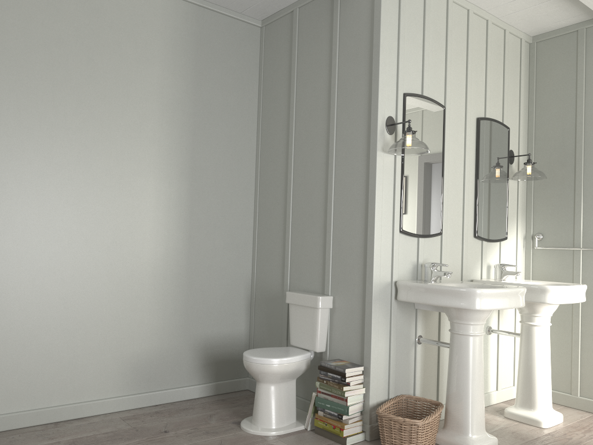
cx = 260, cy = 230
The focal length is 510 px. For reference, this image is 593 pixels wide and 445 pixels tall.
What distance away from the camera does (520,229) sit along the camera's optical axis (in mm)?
3900

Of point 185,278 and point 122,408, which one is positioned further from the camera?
point 185,278

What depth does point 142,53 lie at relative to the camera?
3.33m

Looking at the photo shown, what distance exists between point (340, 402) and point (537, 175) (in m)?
2.17

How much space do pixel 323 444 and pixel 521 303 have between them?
4.39 ft

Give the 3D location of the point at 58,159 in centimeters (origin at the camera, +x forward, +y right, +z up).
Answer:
(301, -119, 42)

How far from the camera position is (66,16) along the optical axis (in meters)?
3.04

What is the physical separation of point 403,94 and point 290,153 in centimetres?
86

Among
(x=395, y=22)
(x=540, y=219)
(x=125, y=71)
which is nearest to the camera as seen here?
(x=395, y=22)

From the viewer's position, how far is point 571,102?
12.3 feet

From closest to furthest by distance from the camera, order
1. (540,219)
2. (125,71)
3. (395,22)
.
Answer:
(395,22) → (125,71) → (540,219)

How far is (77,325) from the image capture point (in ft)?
10.1

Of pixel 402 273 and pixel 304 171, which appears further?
pixel 304 171

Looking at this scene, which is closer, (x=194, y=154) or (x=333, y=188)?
(x=333, y=188)

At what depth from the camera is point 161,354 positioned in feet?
11.2

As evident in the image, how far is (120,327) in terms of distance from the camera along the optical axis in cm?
323

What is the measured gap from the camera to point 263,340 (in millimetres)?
3707

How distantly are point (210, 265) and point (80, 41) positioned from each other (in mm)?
1658

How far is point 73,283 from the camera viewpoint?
3059 millimetres

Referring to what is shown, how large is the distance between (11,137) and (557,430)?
3685mm

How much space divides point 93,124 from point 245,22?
1449 mm

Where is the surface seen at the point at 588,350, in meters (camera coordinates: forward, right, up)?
(3.60, 2.30, -0.85)

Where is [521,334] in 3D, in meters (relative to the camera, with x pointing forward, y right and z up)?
(3.39, 1.73, -0.68)
